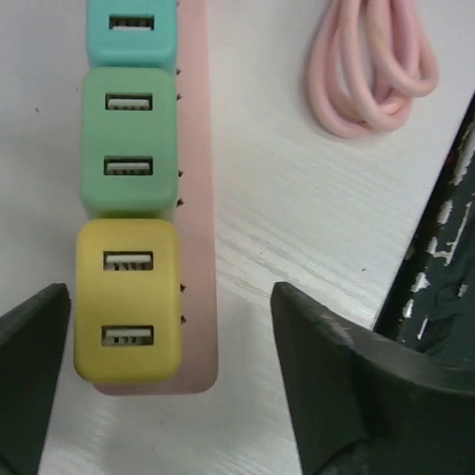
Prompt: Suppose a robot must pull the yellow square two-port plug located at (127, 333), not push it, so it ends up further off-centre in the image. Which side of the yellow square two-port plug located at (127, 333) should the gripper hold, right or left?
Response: left

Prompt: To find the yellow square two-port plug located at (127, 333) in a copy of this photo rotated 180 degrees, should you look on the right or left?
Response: right

